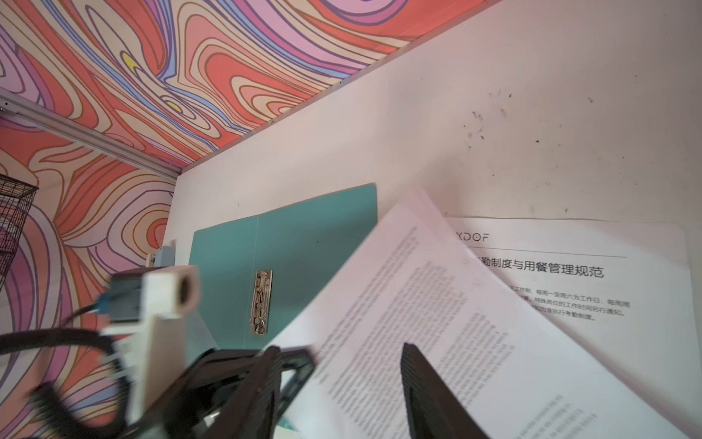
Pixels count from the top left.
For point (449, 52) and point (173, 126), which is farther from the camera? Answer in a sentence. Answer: Point (173, 126) is the more distant one.
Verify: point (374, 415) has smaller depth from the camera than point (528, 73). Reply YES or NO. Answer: YES
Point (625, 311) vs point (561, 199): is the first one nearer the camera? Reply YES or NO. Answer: YES
